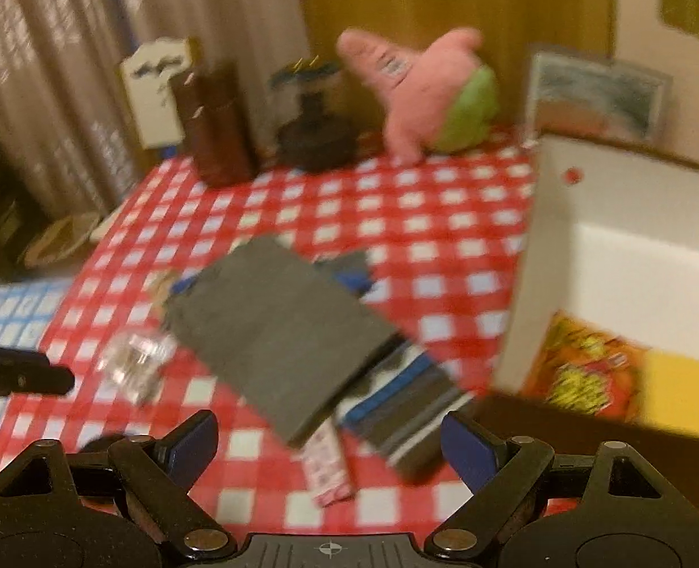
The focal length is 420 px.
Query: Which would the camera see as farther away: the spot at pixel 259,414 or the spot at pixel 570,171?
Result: the spot at pixel 570,171
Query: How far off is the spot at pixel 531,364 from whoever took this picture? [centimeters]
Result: approx. 31.9 cm
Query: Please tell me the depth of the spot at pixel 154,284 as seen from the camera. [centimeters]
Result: approx. 44.5 cm
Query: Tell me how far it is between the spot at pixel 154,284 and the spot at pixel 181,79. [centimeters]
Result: approx. 30.8 cm
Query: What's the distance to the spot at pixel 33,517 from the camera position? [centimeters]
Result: approx. 4.8 cm
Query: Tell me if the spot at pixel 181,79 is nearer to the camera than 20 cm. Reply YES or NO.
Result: NO
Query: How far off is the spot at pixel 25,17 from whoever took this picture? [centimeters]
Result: approx. 110.8 cm
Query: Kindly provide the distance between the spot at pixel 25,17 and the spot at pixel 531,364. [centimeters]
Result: approx. 204.6 cm
